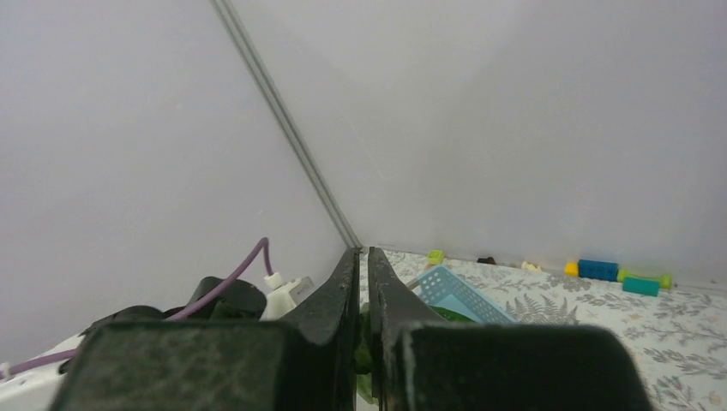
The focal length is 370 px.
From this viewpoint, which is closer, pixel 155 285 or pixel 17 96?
pixel 17 96

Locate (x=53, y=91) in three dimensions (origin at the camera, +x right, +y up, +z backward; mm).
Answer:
(-550, 208, -643)

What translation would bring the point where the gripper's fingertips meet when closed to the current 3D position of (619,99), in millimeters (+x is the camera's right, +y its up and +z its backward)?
(359, 174, -371)

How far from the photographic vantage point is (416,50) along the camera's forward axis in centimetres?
65.0

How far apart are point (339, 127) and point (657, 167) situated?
618 mm

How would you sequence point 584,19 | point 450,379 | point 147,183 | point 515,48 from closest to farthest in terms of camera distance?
point 450,379 < point 584,19 < point 515,48 < point 147,183

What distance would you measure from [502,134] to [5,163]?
83.9cm

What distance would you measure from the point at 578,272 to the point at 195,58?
919 mm

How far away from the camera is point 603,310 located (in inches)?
25.19

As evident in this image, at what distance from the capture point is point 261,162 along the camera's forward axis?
93.6cm

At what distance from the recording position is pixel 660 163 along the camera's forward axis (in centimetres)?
54.0

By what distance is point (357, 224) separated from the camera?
1.100m

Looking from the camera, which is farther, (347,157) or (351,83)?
(347,157)

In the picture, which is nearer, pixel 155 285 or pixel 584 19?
pixel 584 19

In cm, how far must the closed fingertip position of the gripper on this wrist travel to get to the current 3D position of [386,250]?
93.8

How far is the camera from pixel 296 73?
85.3 cm

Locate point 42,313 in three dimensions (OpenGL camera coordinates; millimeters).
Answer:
(-568, -182, -642)

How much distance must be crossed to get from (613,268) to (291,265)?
0.744 metres

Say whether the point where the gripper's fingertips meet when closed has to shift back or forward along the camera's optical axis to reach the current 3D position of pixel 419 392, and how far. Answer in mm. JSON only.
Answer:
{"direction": "back", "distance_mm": 118}

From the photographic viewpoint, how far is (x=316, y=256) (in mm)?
1078

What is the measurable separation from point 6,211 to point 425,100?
0.743 m

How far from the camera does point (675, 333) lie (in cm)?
56.0

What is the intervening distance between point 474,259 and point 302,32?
0.644 m

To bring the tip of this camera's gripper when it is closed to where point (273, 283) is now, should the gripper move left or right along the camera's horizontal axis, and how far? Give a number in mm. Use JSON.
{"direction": "left", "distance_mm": 121}

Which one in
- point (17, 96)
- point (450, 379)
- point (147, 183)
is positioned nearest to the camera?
point (450, 379)

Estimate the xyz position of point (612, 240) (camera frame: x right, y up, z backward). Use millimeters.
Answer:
(442, -55, -661)

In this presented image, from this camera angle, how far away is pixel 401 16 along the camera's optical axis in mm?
629
